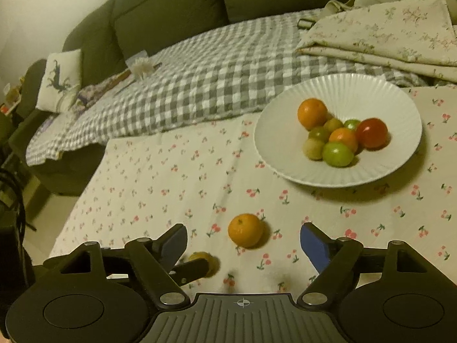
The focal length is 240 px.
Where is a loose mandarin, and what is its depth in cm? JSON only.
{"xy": [245, 230], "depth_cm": 24.0}
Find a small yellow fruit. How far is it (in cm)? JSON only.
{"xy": [200, 256], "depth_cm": 24.3}
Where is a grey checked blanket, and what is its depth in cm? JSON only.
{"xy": [211, 74], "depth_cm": 44.6}
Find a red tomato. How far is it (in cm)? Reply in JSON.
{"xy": [371, 133], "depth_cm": 23.8}
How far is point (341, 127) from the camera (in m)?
0.286
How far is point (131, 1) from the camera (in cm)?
84.1
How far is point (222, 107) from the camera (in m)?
0.421
